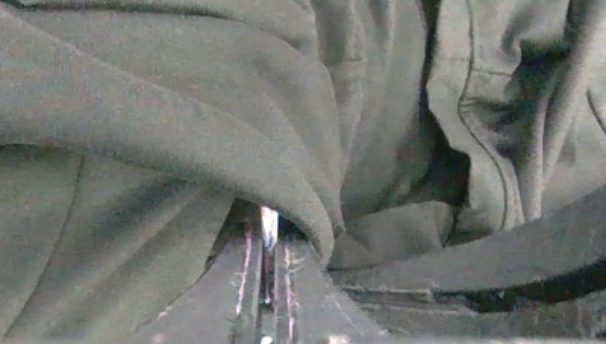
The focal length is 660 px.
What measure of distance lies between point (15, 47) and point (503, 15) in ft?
0.613

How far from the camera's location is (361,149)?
0.790 ft

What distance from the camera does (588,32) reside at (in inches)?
10.08

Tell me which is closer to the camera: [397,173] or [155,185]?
[155,185]

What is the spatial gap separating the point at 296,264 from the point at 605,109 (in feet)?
0.817

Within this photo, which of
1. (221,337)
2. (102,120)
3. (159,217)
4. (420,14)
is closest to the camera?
(221,337)

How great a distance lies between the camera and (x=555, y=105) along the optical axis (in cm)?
25.4

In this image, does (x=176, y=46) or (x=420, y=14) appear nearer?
(x=176, y=46)

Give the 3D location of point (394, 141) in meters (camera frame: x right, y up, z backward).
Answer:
(0.035, 0.012, -0.250)

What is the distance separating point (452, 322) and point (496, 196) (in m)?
0.107

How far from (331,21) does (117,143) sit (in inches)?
3.56

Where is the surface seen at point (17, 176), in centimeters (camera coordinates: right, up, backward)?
(-6.8, -0.1, -15.2)

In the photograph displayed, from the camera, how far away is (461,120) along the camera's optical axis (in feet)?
0.846

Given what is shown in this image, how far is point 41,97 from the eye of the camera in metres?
0.138

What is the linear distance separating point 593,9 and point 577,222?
15.8 cm

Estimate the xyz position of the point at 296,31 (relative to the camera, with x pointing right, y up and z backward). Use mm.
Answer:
(-2, 40, -184)

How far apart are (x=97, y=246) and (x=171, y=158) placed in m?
0.035

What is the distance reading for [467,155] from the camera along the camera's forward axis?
0.809 feet

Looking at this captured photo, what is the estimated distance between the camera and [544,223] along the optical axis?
0.140m

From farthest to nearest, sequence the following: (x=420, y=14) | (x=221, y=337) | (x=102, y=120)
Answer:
(x=420, y=14)
(x=102, y=120)
(x=221, y=337)

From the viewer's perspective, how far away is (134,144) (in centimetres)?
14.4

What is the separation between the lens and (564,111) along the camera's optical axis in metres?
0.253

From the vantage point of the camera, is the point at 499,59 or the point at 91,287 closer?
the point at 91,287
